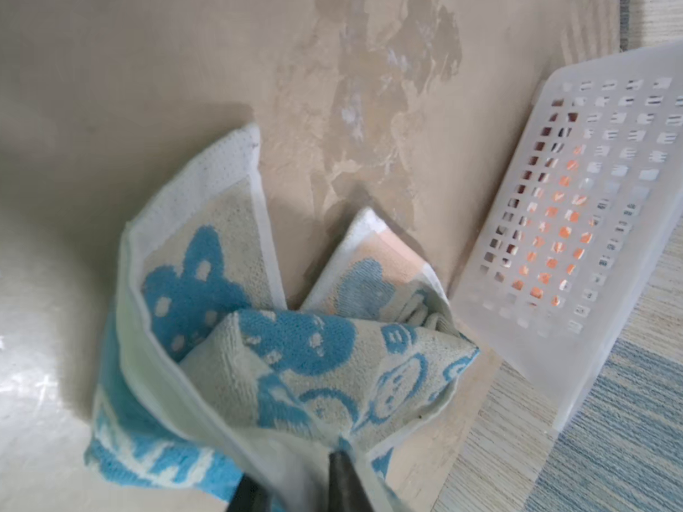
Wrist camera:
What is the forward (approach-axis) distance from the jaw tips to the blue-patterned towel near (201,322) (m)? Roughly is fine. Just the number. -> 0.05
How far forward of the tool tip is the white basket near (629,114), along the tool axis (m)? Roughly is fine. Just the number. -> 0.19
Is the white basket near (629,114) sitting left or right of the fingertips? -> right
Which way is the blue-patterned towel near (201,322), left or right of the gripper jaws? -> left
